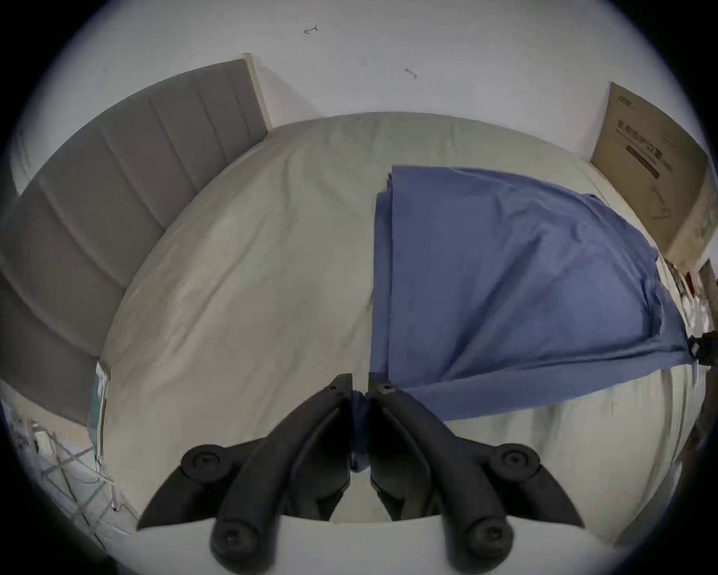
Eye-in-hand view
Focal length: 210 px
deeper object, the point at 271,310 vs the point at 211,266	The point at 211,266
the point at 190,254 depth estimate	27 cm
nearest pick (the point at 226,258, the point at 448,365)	The point at 448,365
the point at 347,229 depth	24 cm
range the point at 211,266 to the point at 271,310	13 cm
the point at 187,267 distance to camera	25 cm
